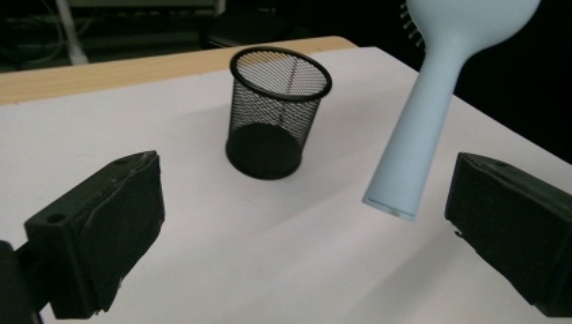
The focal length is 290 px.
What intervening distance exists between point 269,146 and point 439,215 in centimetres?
19.7

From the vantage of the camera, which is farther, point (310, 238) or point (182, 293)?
point (310, 238)

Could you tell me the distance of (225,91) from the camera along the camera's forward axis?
15.28 inches

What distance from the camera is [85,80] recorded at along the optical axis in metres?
0.377

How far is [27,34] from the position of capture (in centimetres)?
149.7

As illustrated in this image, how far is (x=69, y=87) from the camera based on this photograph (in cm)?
36.1

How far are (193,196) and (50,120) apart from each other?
0.171 metres

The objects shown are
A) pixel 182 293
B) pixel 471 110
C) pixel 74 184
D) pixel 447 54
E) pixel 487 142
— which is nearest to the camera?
pixel 447 54

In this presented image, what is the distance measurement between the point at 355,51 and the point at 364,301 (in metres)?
0.479

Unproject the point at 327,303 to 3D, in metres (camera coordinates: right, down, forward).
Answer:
(0.031, 0.107, 0.221)

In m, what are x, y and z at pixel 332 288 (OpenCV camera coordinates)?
(0.037, 0.099, 0.230)

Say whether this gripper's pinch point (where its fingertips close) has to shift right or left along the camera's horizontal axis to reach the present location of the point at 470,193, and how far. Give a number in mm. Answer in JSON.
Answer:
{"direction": "right", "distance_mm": 42}

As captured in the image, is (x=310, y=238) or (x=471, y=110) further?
(x=471, y=110)

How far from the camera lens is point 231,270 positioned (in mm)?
223

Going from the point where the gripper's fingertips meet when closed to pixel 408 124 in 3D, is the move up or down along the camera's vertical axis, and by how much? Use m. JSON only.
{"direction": "up", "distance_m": 0.023}

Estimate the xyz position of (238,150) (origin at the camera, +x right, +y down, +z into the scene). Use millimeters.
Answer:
(-46, -11, 283)

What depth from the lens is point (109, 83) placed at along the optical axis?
382 mm

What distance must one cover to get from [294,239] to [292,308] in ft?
0.186

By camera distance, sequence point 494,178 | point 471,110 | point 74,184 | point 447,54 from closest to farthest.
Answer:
point 494,178 → point 447,54 → point 74,184 → point 471,110

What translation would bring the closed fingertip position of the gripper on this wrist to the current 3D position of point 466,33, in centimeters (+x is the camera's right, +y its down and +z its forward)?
(9.3, -7.6, 5.4)

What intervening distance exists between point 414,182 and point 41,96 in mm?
410

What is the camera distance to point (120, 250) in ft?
0.223

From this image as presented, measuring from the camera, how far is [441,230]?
296 mm

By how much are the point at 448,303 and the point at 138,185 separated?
0.868 feet

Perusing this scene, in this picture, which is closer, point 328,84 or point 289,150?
point 328,84

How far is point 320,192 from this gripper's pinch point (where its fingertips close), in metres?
0.190

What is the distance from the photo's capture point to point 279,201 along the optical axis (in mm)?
279
